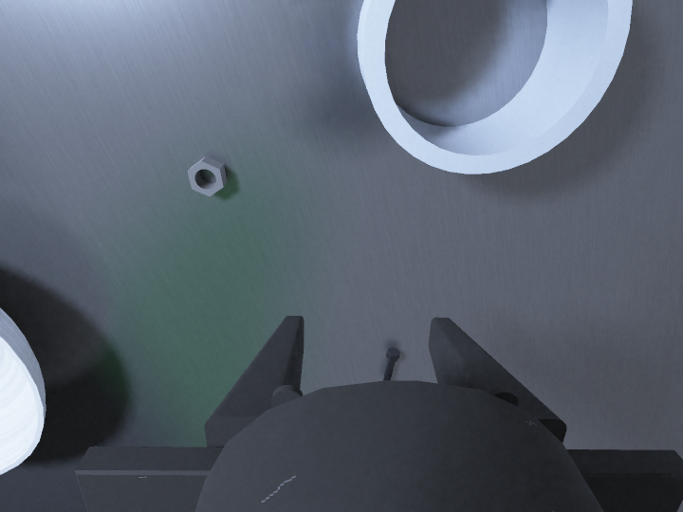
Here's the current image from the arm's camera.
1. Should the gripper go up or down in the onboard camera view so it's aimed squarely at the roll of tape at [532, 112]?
up
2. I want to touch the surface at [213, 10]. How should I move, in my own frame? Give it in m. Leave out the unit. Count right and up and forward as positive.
[-0.061, 0.093, 0.105]
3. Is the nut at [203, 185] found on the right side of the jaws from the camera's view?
no
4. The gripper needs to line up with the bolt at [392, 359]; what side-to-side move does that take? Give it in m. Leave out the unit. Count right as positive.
0.026
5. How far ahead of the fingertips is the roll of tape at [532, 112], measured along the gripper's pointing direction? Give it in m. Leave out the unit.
0.083
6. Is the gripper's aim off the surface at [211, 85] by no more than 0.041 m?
no
